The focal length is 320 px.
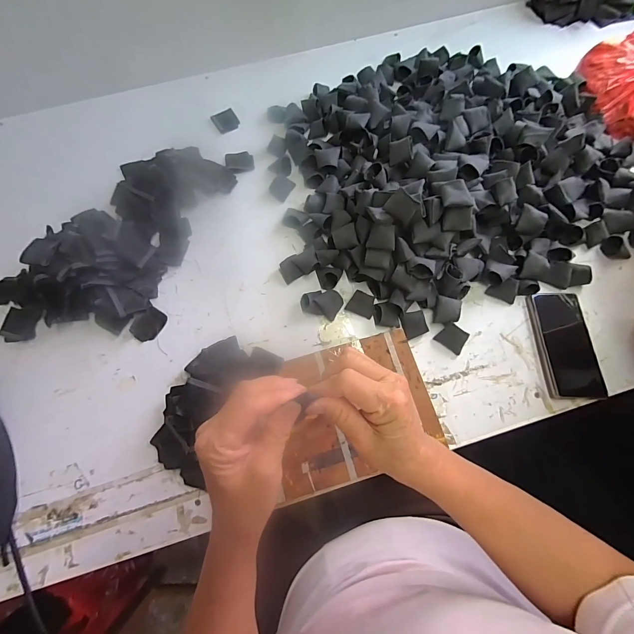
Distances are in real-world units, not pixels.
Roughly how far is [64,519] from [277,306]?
404 millimetres

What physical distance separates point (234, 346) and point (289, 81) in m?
0.573

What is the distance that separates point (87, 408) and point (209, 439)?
1.221 feet

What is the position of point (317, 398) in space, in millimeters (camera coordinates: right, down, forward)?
(1, 62, 245)

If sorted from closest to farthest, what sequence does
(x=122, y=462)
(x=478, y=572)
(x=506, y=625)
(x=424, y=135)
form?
(x=506, y=625) < (x=478, y=572) < (x=122, y=462) < (x=424, y=135)

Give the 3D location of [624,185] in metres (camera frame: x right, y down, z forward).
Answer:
(0.521, -0.223, 0.543)

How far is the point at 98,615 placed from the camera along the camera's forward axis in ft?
2.813

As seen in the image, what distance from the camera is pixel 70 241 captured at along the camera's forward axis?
1.542ft

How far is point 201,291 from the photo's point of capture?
53.4 cm

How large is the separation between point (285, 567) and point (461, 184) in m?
0.668

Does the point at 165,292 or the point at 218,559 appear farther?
the point at 165,292

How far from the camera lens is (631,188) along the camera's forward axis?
1.755ft

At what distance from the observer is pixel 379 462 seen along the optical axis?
24.5 centimetres

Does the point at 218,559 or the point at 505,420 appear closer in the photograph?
the point at 218,559

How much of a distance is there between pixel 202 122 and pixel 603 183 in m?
0.737

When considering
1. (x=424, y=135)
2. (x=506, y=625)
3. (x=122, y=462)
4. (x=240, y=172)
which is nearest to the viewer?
(x=506, y=625)

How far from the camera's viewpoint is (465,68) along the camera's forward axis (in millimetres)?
662

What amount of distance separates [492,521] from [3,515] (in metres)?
0.563

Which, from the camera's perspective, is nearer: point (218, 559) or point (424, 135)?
point (218, 559)

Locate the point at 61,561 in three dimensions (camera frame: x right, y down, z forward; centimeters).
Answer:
(-32.6, 31.2, 41.0)

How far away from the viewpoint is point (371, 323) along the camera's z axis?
0.502m

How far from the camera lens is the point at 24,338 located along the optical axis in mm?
505

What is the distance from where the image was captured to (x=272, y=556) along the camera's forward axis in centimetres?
54.4
